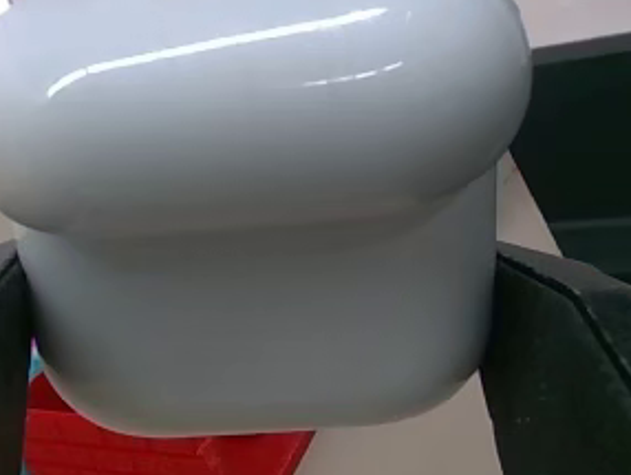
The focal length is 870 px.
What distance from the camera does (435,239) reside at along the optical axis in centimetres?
8.7

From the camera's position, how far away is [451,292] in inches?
3.51

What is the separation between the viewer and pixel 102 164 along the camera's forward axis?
72 mm

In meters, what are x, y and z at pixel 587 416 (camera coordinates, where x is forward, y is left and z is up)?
(0.076, -0.022, -0.015)

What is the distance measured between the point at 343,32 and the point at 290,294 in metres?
0.028

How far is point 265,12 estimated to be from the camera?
0.074 meters

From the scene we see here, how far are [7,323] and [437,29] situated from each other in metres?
0.048

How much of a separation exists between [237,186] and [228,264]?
0.046 ft

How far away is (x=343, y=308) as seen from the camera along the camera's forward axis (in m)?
0.089

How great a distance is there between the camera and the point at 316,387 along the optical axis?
93 millimetres

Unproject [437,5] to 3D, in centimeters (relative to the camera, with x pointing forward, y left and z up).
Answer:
(7.4, -1.0, 1.9)

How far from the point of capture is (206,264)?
8.6 centimetres

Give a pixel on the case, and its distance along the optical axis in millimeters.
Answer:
[232, 226], 79 millimeters

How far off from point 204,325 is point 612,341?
38 mm

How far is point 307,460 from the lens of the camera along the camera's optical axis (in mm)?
222
